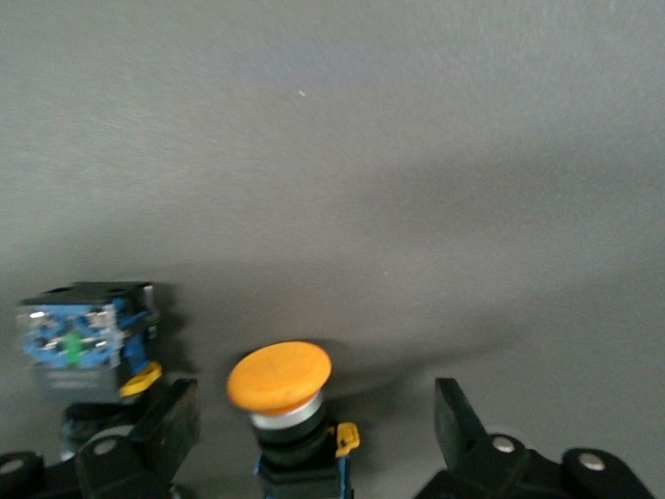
Measured across, the orange-yellow cap comes to 1 inch.
